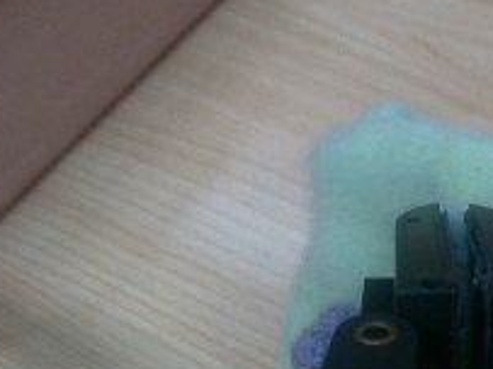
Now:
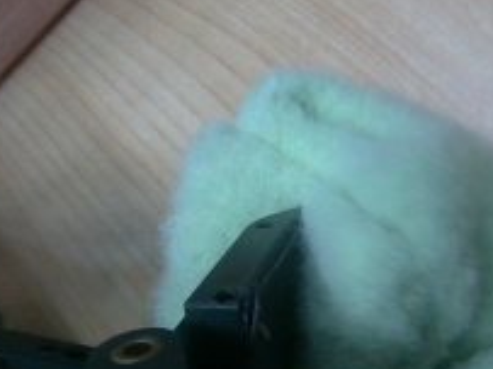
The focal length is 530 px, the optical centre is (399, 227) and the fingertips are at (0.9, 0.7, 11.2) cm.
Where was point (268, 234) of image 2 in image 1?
[433, 256]
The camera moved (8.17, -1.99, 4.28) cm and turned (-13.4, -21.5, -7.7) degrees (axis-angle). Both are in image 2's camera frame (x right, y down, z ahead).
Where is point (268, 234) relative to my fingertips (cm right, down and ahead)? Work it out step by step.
Match in image 1: (433, 256)
Lens distortion: small
With the camera's turn undone = (433, 256) rotated by (13.4, 21.5, 7.7) degrees = (655, 146)
Disparity in x = 655 − 268 = 387 px
Pixels from centre = 655 − 399 = 256 px
Depth = (focal length × move right − pixels from centre × move ahead) ÷ disparity = (530 × 8.17 − 256 × 4.28) ÷ 387 = (4330.1 − 1095.68) ÷ 387 = 3234.42 ÷ 387 = 8.4 cm
Right of the camera = (x − centre x) × depth ÷ focal length = (268 − 399) × 8.4 ÷ 530 = -2.1 cm
Down from the camera = (y − centre y) × depth ÷ focal length = (234 − 227) × 8.4 ÷ 530 = 0.1 cm
Offset = (right, down, depth) − fingertips = (-2.1, 0.1, 8.4) − (0.9, 0.7, 11.2) = (-3.0, -0.6, -2.8) cm
Between the fingers? maybe
